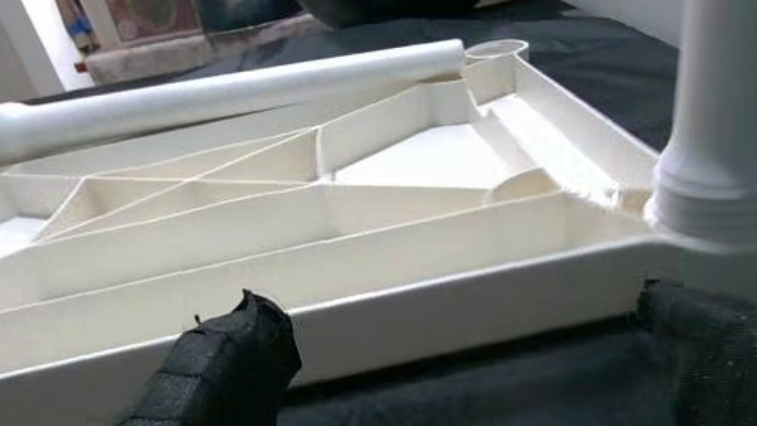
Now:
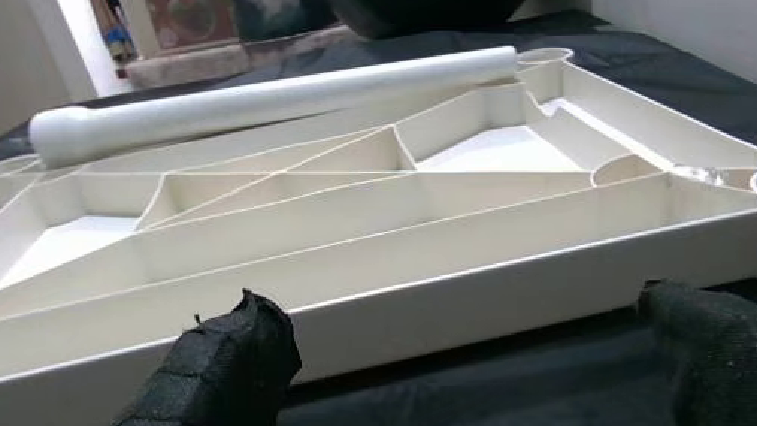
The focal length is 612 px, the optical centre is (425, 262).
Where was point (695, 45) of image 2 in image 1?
[661, 31]
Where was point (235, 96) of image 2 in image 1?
[169, 92]
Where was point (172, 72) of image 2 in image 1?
[133, 65]
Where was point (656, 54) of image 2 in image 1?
[621, 40]
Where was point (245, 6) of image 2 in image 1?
out of view
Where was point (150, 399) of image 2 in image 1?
on the gripper
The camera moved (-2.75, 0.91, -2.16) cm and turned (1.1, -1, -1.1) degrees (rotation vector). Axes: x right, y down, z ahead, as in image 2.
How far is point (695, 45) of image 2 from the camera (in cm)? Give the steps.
Match in image 1: (661, 31)
Lens distortion: small
With the camera's turn undone = (661, 31) rotated by (-1.1, 1, 1.1) degrees = (676, 47)
Parallax in x = 676 − 695 = -19 px
Pixels from centre = 676 − 425 = 251 px
Depth = (focal length × move right − pixels from centre × move ahead) / parallax = (612 × (-2.75) − 251 × (-2.16)) / (-19) = (-1683 − (-542.16)) / (-19) = -1140.84 / (-19) = 60.0 cm
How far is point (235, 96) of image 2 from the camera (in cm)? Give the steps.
Match in image 1: (169, 92)
Lens distortion: small
With the camera's turn undone = (169, 92) rotated by (-1.1, 1, 1.1) degrees = (186, 101)
Parallax in x = 186 − 235 = -49 px
Pixels from centre = 186 − 425 = -239 px
Depth = (focal length × move right − pixels from centre × move ahead) / parallax = (612 × (-2.75) − (-239) × (-2.16)) / (-49) = (-1683 − 516.24) / (-49) = -2199.24 / (-49) = 44.9 cm
